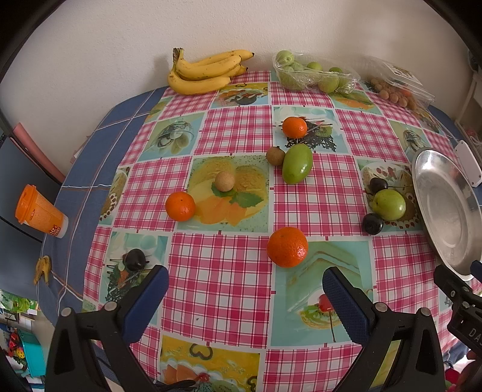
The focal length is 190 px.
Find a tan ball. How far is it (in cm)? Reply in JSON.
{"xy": [224, 181], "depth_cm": 22.2}
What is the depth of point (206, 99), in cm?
35.2
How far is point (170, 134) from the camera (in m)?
0.312
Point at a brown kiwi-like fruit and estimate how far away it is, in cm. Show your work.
Location: (275, 155)
Endpoints: (272, 166), (277, 146)
Size in pixels = sqrt((277 - 272)^2 + (166 - 146)^2) = 21 px
Real size: about 2.7 cm
Depth = focal length * real size / size in pixels = 190 * 2.7 / 21 = 24.4 cm
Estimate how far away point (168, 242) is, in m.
0.216
